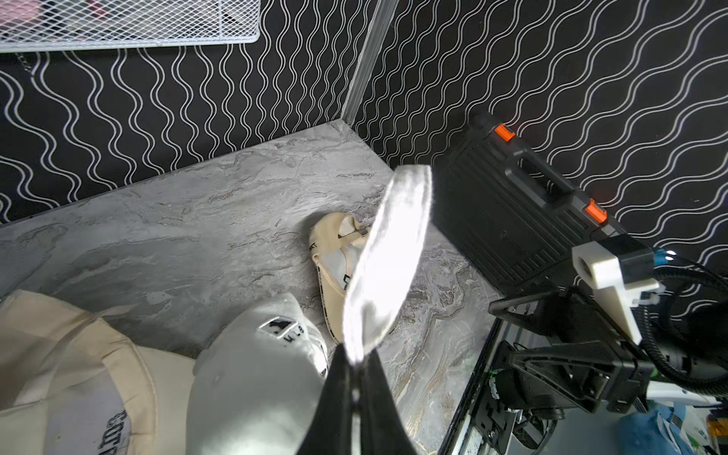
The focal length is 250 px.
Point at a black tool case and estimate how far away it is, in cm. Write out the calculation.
Location: (514, 215)
Edges: (470, 261), (553, 169)
Size in the image = sqrt((553 - 470)^2 + (261 - 169)^2) = 124 px
Real size: about 27.4 cm
Distance = focal length * real size / size in the image = 250 * 27.4 / 124 = 55.2 cm
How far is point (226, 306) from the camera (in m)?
0.433
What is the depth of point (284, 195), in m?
0.600
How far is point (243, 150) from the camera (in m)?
0.629
